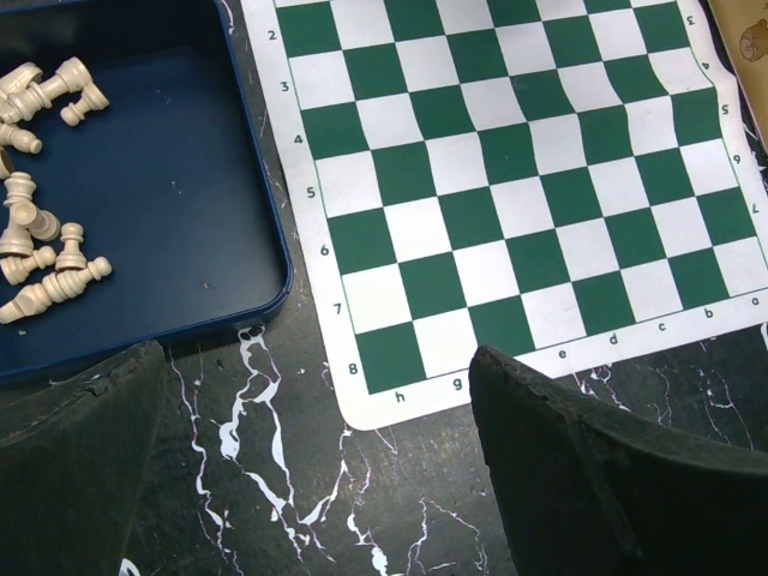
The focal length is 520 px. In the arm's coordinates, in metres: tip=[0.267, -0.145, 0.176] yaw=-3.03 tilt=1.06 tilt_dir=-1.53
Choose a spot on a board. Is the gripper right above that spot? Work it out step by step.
Board: pixel (537, 221)
Where the gripper would land: (283, 370)
Gap right in the picture ≈ 0.164 m
Gap up in the picture ≈ 0.097 m
Picture right, in the arm's axes = (cos(yaw), sin(yaw)) = (cos(-3.03), sin(-3.03)) = (-0.994, -0.111)
Picture up, in the arm's axes = (-sin(yaw), cos(yaw)) = (0.111, -0.994)
Move = gap right * picture right + gap up * picture up = 0.164 * (-0.994, -0.111) + 0.097 * (0.111, -0.994) = (-0.152, -0.115) m
Goal = tip + move = (0.267, -0.145) + (-0.152, -0.115) = (0.115, -0.260) m
Length of the move = sqrt((-0.152)^2 + (-0.115)^2) = 0.191 m
Lined up (within 0.02 m)? 0.191 >= 0.02, so no
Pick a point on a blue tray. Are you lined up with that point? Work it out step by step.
Blue tray: pixel (148, 174)
Where the gripper would land: (283, 370)
Gap right in the picture ≈ -0.084 m
Gap up in the picture ≈ 0.117 m
Picture right, in the arm's axes = (cos(yaw), sin(yaw)) = (cos(-3.03), sin(-3.03)) = (-0.994, -0.111)
Picture up, in the arm's axes = (-sin(yaw), cos(yaw)) = (0.111, -0.994)
Move = gap right * picture right + gap up * picture up = -0.084 * (-0.994, -0.111) + 0.117 * (0.111, -0.994) = (0.096, -0.107) m
Goal = tip + move = (0.267, -0.145) + (0.096, -0.107) = (0.363, -0.252) m
Length of the move = sqrt(0.096^2 + (-0.107)^2) = 0.144 m
Lined up (within 0.02 m)? 0.144 >= 0.02, so no
